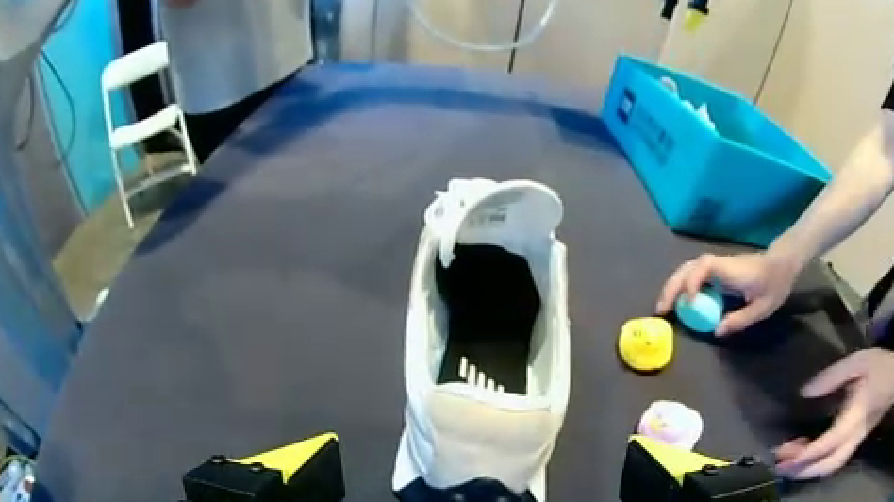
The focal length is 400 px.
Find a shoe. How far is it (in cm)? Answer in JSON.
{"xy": [489, 329], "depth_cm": 26.0}
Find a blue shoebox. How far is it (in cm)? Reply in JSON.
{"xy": [736, 182], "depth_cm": 40.1}
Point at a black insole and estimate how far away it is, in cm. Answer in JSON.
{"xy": [485, 287], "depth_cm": 26.9}
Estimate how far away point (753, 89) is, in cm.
161.0
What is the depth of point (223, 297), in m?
0.300
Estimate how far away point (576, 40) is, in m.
1.519
